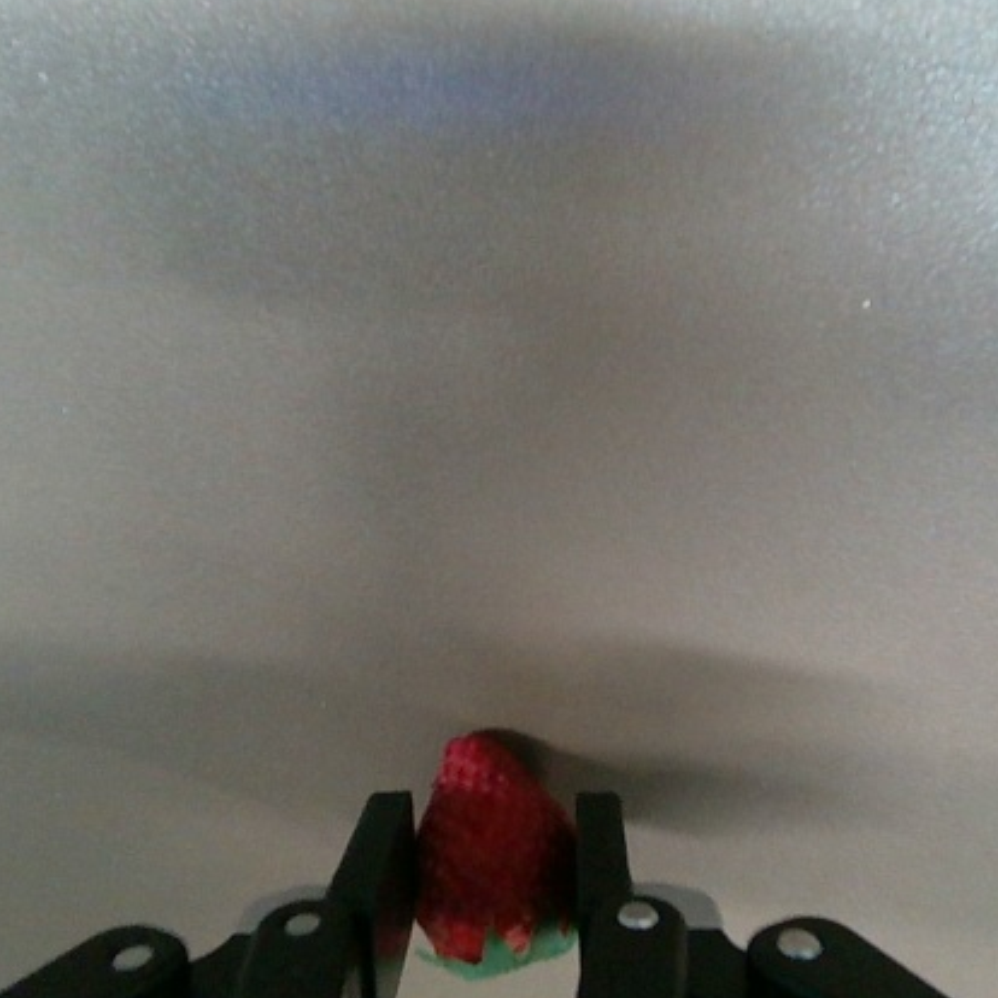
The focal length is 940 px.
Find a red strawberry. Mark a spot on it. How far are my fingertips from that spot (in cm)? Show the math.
Where the fingertips would meet: pixel (494, 844), depth ≈ 16.4 cm
Red strawberry: pixel (497, 840), depth ≈ 15.1 cm
Forward = object depth - fingertip depth = 15.1 - 16.4 = -1.3 cm
Right of the fingertips ≈ 0.1 cm
Down from the fingertips ≈ -0.6 cm
Total distance = √(forward² + right² + down²) = √((-1.3)² + 0.1² + (-0.6)²) = 1.4 cm
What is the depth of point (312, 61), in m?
0.124
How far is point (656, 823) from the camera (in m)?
0.162
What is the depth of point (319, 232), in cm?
13.3
